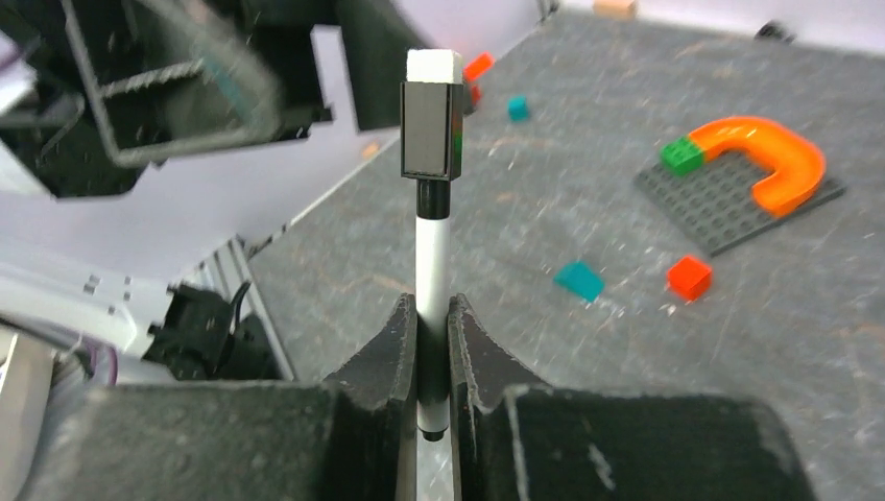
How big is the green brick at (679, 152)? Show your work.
True size ≈ 3.6 cm
Edges: (674, 142), (690, 171)
Apparent size = √((690 - 674)² + (171 - 142)²) = 33 px
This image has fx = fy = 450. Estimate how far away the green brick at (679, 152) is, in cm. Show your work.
Distance = focal length × true size / apparent size = 450 × 3.6 / 33 = 49.1 cm
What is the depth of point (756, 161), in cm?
43.9
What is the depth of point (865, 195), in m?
0.39
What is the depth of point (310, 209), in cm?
73.8
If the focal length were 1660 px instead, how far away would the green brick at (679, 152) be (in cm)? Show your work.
Distance = focal length × true size / apparent size = 1660 × 3.6 / 33 = 181.1 cm
